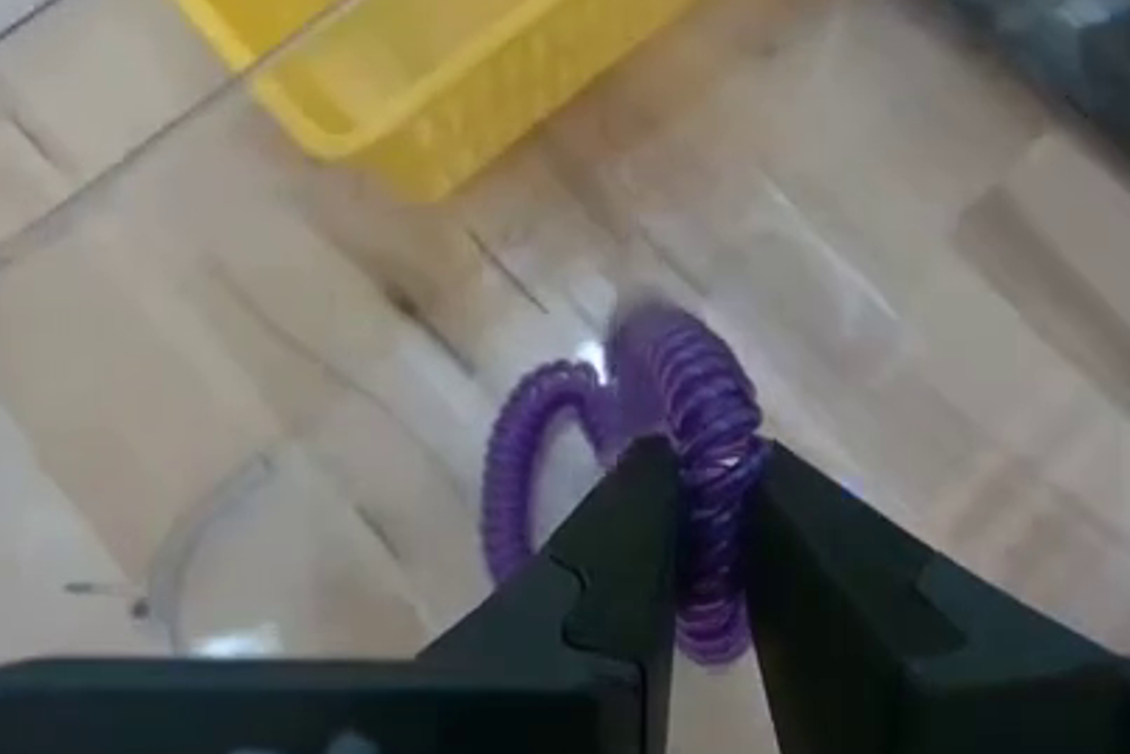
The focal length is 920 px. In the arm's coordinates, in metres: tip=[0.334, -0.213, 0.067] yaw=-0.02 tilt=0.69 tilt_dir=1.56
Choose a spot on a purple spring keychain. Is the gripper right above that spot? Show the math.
Purple spring keychain: pixel (565, 463)
Spot straight below the gripper: (675, 535)
Offset right in the picture ≈ -0.022 m
Offset up in the picture ≈ 0.015 m
Picture right, in the arm's axes = (cos(yaw), sin(yaw)) = (cos(-0.02), sin(-0.02)) = (1.000, -0.020)
Picture up, in the arm's axes = (-sin(yaw), cos(yaw)) = (0.020, 1.000)
Move = offset right * picture right + offset up * picture up = -0.022 * (1.000, -0.020) + 0.015 * (0.020, 1.000) = (-0.022, 0.015) m
Goal = tip + move = (0.334, -0.213) + (-0.022, 0.015) = (0.312, -0.198) m
Length of the move = sqrt((-0.022)^2 + 0.015^2) = 0.027 m
Lined up (within 0.02 m)? 0.027 >= 0.02, so no
